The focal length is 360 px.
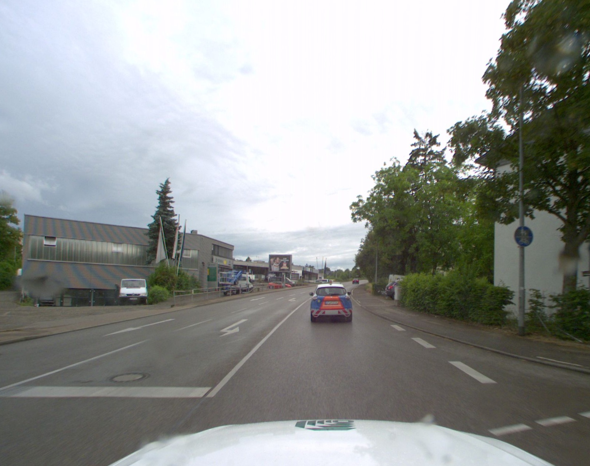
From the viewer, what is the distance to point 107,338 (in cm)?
1049

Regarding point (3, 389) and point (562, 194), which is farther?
point (562, 194)

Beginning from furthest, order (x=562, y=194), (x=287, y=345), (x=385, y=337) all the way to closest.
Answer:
(x=562, y=194), (x=385, y=337), (x=287, y=345)

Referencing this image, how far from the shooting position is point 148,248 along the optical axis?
38274 millimetres

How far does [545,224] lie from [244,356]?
14361 mm

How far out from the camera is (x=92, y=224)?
4019 cm

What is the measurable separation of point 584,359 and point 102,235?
141 feet

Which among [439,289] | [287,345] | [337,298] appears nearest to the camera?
[287,345]

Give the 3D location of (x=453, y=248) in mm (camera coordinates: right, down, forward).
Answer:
(15447, 1507, 33781)

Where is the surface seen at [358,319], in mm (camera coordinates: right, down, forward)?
(2696, 3563, 14443)

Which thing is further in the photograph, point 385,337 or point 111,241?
point 111,241

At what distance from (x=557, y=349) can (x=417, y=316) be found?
298 inches

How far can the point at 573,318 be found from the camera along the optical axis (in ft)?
27.3

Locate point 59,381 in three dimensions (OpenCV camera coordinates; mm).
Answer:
(-3816, 2405, 5855)

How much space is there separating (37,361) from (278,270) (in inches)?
2031

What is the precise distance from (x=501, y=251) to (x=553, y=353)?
35.7 ft

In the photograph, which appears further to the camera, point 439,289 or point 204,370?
point 439,289

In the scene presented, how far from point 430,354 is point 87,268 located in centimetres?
4041

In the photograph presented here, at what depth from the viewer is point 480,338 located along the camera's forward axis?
8.70m

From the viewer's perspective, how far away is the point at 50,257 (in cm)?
3792

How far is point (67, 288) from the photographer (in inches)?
1504

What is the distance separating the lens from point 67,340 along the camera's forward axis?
1034 centimetres

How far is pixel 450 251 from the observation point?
3379 centimetres
